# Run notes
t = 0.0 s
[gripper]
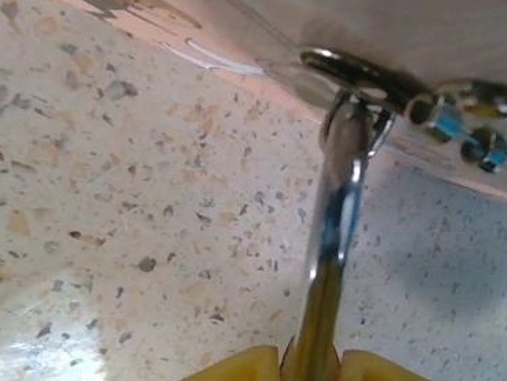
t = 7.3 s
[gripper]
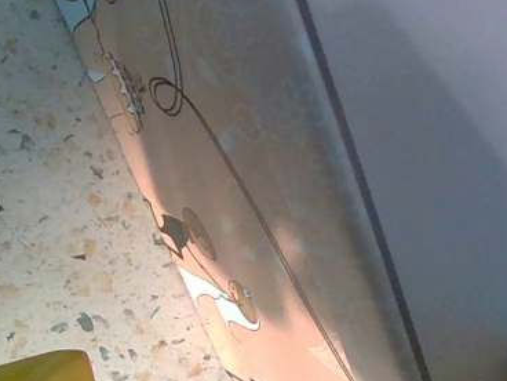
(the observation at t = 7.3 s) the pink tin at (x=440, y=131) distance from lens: 7.4 cm
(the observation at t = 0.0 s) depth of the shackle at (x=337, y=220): 7.0 cm
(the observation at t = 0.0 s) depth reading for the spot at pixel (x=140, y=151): 10.9 cm
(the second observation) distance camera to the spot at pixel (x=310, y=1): 6.2 cm
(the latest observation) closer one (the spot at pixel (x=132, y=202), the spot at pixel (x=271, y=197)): the spot at pixel (x=271, y=197)
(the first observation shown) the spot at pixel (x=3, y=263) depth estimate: 9.9 cm
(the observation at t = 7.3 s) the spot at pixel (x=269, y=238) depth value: 8.8 cm
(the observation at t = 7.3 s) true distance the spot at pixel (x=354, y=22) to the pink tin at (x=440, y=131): 2.1 cm
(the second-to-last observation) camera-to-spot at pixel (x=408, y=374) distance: 7.9 cm
